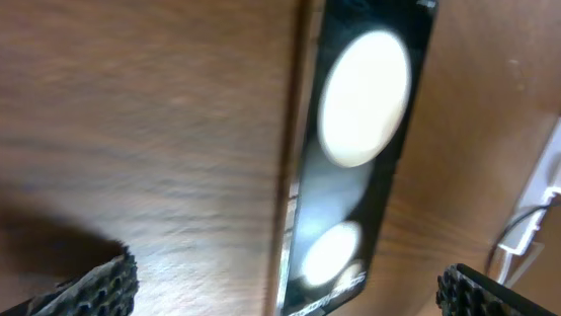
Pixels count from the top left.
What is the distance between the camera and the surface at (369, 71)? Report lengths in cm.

~12.9 cm

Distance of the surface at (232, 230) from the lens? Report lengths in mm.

~122 mm

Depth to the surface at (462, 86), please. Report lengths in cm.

~20.5 cm

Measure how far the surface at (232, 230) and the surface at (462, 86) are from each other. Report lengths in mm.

~174 mm

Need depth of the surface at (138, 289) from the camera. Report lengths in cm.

~10.5 cm

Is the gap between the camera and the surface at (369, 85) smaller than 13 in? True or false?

true

